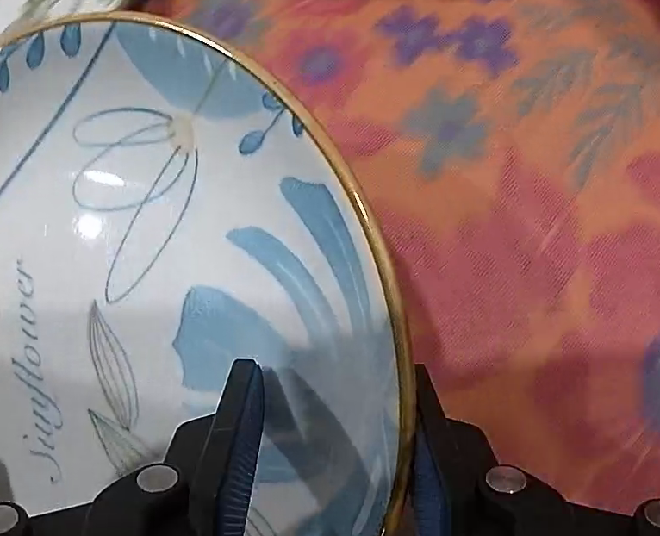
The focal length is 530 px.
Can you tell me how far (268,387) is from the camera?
125mm

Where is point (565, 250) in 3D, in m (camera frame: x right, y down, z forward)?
(0.078, -0.005, 0.165)

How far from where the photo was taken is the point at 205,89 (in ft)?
0.404

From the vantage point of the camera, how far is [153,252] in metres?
0.138

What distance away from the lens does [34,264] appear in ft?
0.482

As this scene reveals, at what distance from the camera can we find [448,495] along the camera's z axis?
0.248ft

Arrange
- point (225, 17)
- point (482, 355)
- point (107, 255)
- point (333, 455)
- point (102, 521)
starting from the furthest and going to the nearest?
point (225, 17), point (482, 355), point (107, 255), point (333, 455), point (102, 521)

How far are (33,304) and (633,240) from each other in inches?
7.71

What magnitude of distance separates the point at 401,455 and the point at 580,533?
38mm

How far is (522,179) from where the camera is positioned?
6.82 inches

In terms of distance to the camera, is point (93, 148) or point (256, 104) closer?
point (256, 104)

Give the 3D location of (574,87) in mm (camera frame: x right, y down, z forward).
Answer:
(92, -67, 177)

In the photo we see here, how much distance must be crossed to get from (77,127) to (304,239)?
80mm

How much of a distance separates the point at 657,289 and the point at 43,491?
8.19 inches

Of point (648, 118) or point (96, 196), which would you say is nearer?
point (96, 196)

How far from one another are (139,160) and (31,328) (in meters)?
0.063

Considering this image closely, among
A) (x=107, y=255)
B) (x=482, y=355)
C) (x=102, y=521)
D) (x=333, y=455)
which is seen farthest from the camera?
(x=482, y=355)

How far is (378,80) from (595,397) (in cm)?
13.8

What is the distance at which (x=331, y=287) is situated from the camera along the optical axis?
0.379 feet

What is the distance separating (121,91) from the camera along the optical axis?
133 millimetres

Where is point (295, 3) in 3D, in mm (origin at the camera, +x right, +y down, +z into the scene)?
(-15, -115, 211)

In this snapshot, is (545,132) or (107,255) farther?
(545,132)

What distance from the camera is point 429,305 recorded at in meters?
0.171
